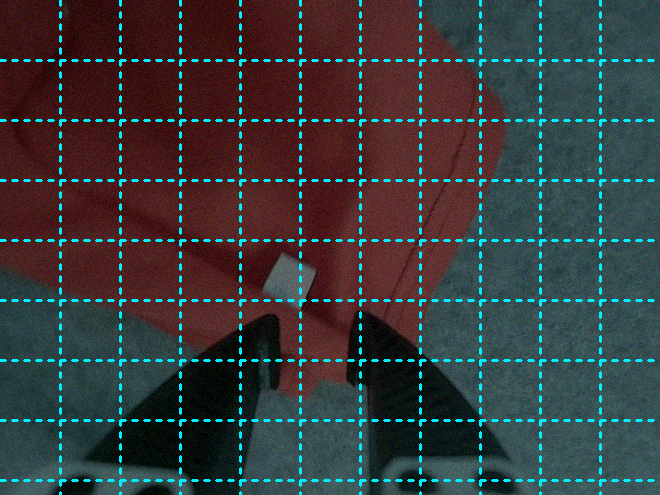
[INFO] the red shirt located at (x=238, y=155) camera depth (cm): 17.0
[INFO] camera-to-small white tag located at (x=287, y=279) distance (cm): 18.0
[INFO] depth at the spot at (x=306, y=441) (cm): 21.1
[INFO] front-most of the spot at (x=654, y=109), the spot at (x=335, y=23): spot at (x=335, y=23)
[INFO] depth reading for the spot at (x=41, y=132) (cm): 16.5
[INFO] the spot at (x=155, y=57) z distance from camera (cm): 16.0
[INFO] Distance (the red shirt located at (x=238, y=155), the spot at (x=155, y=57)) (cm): 4.2
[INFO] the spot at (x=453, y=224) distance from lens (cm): 18.2
